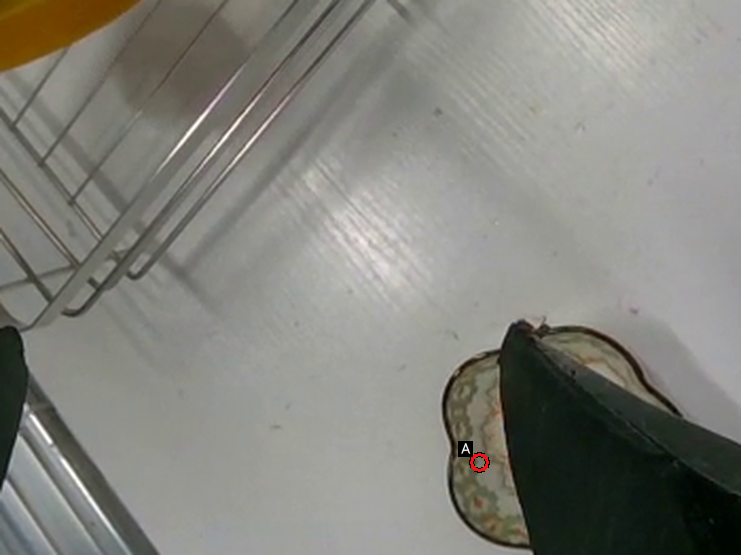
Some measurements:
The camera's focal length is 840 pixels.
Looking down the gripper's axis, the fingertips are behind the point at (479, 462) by 0.080 m.
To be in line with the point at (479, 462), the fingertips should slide 0.089 m right.
